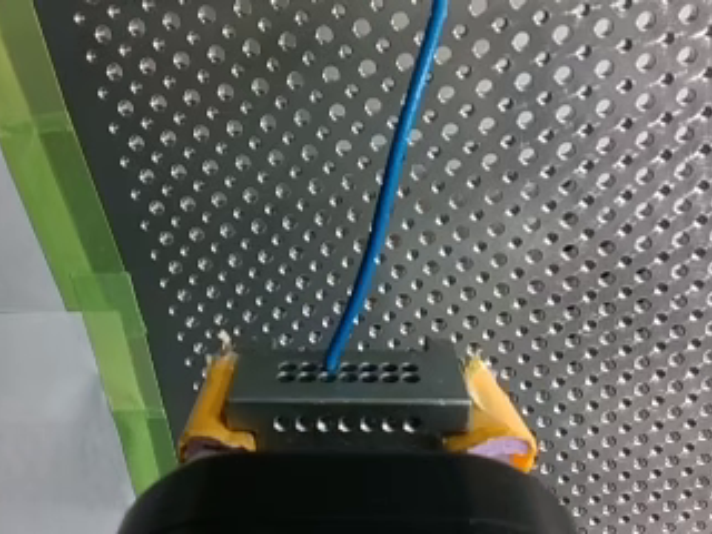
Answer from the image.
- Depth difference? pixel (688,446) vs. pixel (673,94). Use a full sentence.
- Behind pixel (673,94), at a greater camera distance, sits pixel (688,446), by 9.5cm.
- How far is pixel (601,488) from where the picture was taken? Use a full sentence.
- In this image, the depth of pixel (601,488) is roughly 46.6cm.
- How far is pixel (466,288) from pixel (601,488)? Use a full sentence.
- The estimated distance from pixel (601,488) to pixel (466,288) is 18.1cm.
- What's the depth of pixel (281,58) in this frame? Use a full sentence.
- Looking through the camera, pixel (281,58) is about 36.4cm away.
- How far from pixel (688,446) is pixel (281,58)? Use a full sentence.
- The distance of pixel (281,58) from pixel (688,446) is about 35.9cm.
